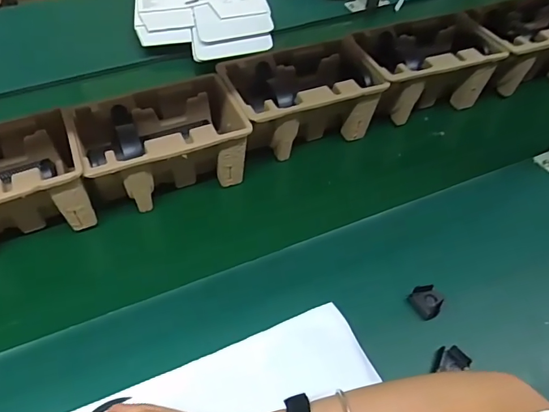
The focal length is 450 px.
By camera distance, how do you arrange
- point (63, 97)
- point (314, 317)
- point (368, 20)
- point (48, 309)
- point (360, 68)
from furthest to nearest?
point (368, 20) > point (63, 97) > point (360, 68) > point (48, 309) > point (314, 317)

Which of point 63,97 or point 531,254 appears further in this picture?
point 63,97

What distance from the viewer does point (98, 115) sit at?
606 millimetres

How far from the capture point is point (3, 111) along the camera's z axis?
80.8cm

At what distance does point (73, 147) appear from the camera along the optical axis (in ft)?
1.791

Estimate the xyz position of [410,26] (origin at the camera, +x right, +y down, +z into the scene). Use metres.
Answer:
(0.228, -0.303, 0.783)

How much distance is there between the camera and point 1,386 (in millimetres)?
451

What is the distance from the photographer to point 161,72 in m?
0.854

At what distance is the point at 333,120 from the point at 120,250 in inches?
15.43

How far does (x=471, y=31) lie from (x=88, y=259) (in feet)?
2.385

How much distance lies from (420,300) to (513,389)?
7.52 inches

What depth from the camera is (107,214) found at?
0.646 meters

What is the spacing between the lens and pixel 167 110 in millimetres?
647

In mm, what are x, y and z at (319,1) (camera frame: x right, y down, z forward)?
(104, -479, 1073)

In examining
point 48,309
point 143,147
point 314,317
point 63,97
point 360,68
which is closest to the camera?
point 314,317

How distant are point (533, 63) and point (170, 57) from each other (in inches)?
25.84

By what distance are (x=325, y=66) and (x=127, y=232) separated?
40.6 centimetres

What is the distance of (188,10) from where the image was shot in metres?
0.935

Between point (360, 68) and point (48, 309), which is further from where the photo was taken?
point (360, 68)

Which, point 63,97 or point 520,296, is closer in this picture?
point 520,296

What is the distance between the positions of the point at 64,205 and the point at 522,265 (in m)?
0.696

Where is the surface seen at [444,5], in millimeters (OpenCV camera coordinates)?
(394, -468, 1086)

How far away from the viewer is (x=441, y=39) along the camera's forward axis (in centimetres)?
79.1
